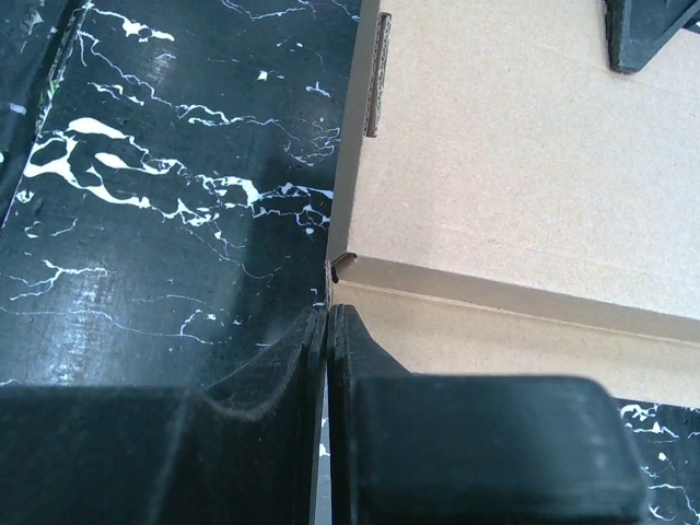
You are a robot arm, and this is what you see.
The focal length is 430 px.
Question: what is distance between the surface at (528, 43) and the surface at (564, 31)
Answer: about 2 centimetres

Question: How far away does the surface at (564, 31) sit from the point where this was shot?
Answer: about 17 centimetres

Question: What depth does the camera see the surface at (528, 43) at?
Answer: about 17 centimetres

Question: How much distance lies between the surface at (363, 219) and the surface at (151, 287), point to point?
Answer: about 13 centimetres

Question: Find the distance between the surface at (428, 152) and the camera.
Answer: about 15 centimetres

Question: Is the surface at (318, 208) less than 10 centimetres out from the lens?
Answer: no

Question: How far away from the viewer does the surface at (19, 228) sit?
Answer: about 20 centimetres

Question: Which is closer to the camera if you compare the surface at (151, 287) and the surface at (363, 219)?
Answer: the surface at (363, 219)

